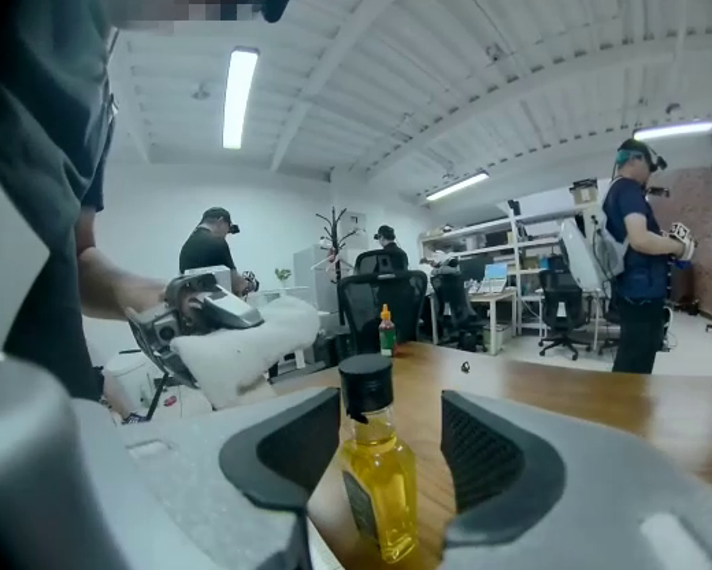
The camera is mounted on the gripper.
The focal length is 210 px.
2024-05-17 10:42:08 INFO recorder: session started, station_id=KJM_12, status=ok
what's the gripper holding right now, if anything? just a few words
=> nothing gripped, bottle between the jaws
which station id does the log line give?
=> the station id is KJM_12.
Between the spot at pixel (277, 271) and the spot at pixel (347, 210), which is further from where the shot was taken? Answer in a sentence.
=> Measured from the camera, the farther of the spot at pixel (347, 210) and the spot at pixel (277, 271) is the spot at pixel (347, 210).
Say which is more distant from the camera: the spot at pixel (416, 228) or the point at (244, 348). Answer in a sentence.
=> Between the spot at pixel (416, 228) and the point at (244, 348), the one lying at greater depth is the spot at pixel (416, 228).
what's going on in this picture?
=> it's a wrist-view shot in a white-walled workspace, with a bottle of yellow liquid on a wooden table in front and several people in dark clothes around the room.
how much further back is the spot at pixel (381, 192) compared to the spot at pixel (545, 274)
Answer in a sentence.
=> In this image, the spot at pixel (381, 192) is behind the spot at pixel (545, 274) by roughly 6.8 ft.
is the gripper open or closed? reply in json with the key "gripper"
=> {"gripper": "open"}
